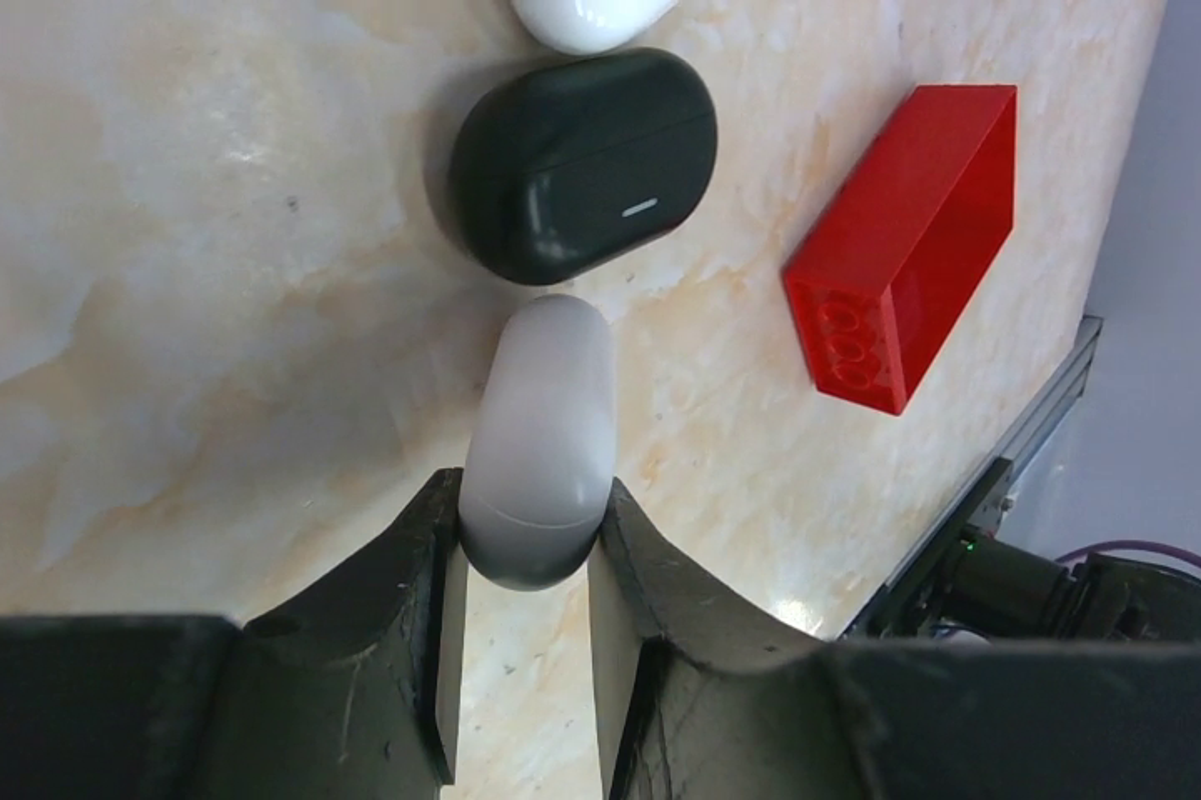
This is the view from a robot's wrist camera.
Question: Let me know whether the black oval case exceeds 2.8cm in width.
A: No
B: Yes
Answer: B

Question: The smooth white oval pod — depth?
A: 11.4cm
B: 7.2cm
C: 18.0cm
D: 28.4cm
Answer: A

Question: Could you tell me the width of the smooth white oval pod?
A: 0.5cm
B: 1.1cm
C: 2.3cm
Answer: C

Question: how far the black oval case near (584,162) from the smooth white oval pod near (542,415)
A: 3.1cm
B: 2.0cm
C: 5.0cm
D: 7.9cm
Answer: C

